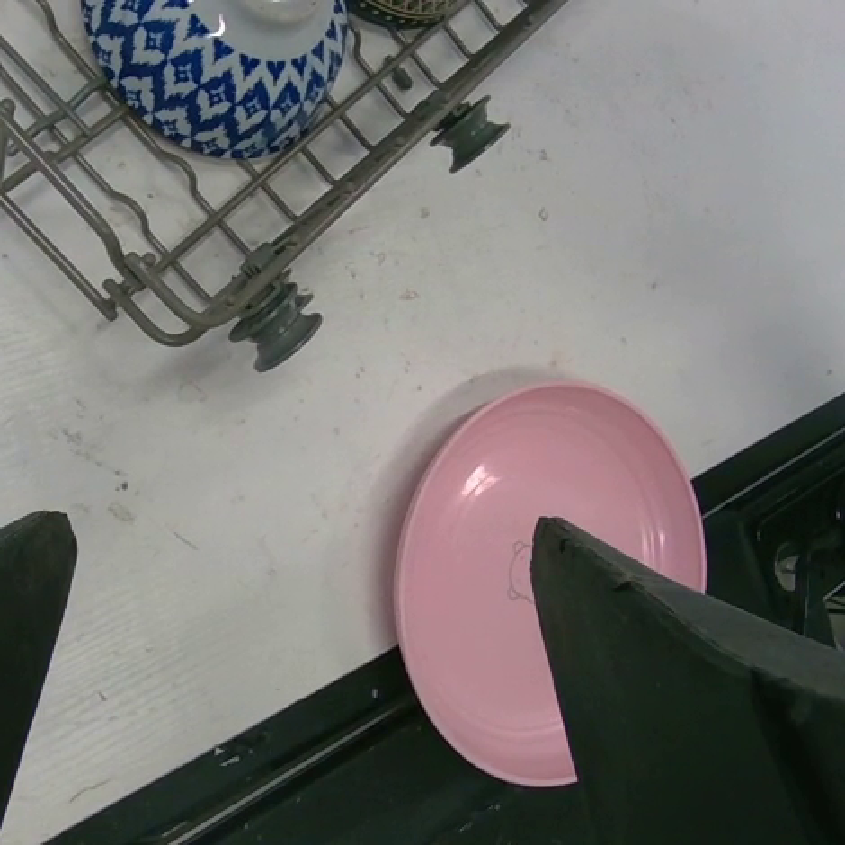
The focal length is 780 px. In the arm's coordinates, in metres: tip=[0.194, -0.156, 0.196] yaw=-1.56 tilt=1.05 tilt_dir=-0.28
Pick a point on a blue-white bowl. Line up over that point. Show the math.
Blue-white bowl: at (222, 67)
Where the gripper would land: (106, 519)
Gap right in the picture ≈ 0.026 m
Gap up in the picture ≈ 0.174 m
Picture right, in the arm's axes = (cos(yaw), sin(yaw)) = (cos(-1.56), sin(-1.56)) = (0.011, -1.000)
Picture up, in the arm's axes = (-sin(yaw), cos(yaw)) = (1.000, 0.011)
Move = gap right * picture right + gap up * picture up = 0.026 * (0.011, -1.000) + 0.174 * (1.000, 0.011) = (0.174, -0.024) m
New position = tip + move = (0.194, -0.156) + (0.174, -0.024) = (0.368, -0.180) m
Length of the move = sqrt(0.174^2 + (-0.024)^2) = 0.176 m
Lined up before the move (within 0.02 m)? 0.176 >= 0.02, so no
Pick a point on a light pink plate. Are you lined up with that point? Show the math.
Light pink plate: at (556, 453)
Where the gripper would land: (106, 519)
Gap right in the picture ≈ 0.230 m
Gap up in the picture ≈ 0.037 m
Picture right, in the arm's axes = (cos(yaw), sin(yaw)) = (cos(-1.56), sin(-1.56)) = (0.011, -1.000)
Picture up, in the arm's axes = (-sin(yaw), cos(yaw)) = (1.000, 0.011)
Move = gap right * picture right + gap up * picture up = 0.230 * (0.011, -1.000) + 0.037 * (1.000, 0.011) = (0.040, -0.230) m
New position = tip + move = (0.194, -0.156) + (0.040, -0.230) = (0.234, -0.386) m
Length of the move = sqrt(0.040^2 + (-0.230)^2) = 0.233 m
Lined up (within 0.02 m)? 0.233 >= 0.02, so no
